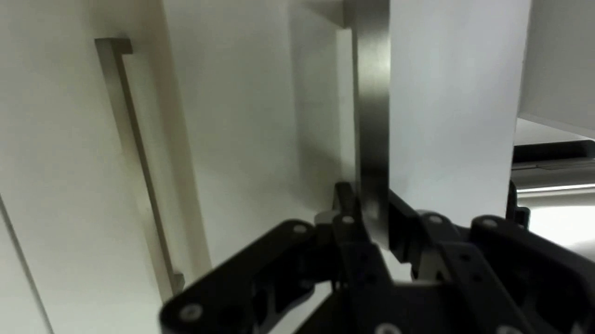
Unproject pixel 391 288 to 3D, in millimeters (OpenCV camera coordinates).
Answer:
(23, 30, 84)

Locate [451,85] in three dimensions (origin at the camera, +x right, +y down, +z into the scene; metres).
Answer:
(0.079, -0.044, 0.178)

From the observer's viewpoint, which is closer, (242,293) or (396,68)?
(242,293)

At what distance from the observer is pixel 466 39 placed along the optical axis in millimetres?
170

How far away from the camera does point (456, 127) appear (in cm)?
18.3

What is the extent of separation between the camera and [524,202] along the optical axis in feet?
2.572

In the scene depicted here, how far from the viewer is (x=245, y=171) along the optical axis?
0.630 ft

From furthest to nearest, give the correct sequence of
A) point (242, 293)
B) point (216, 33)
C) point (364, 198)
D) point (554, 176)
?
point (554, 176)
point (216, 33)
point (364, 198)
point (242, 293)

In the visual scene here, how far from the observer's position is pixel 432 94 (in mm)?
179

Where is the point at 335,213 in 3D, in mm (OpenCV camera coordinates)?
(17, 20, 156)

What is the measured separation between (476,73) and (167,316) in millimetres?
176

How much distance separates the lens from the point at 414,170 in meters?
0.187

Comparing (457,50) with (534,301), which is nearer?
(534,301)

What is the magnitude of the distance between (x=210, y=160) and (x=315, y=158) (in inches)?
2.29

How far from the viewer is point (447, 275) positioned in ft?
0.298

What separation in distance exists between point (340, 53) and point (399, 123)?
0.049 m

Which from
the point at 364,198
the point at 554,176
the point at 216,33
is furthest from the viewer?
the point at 554,176

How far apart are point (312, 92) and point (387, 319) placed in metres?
0.128

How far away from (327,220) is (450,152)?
0.274ft

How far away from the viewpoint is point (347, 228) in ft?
0.399

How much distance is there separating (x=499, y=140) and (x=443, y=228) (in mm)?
95

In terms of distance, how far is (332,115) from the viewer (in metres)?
0.180

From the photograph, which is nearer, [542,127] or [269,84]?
[269,84]
